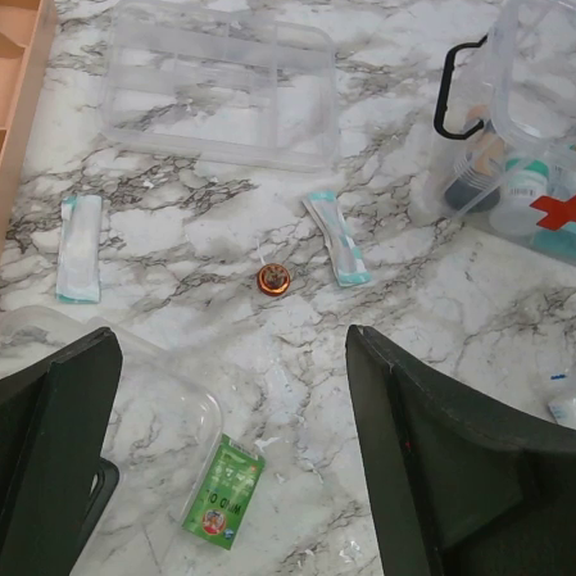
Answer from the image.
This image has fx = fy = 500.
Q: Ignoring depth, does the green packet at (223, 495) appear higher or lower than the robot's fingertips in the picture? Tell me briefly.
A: In the picture, the green packet at (223, 495) appears lower than the robot's fingertips.
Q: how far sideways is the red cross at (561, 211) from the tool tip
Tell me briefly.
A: Around 26.0 cm right.
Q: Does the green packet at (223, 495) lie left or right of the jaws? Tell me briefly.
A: Going by the photo, left.
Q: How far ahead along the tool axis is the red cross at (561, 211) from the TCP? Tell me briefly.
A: 21.9 cm forward.
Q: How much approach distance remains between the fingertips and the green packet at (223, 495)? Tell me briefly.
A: Estimated 1.5 cm.
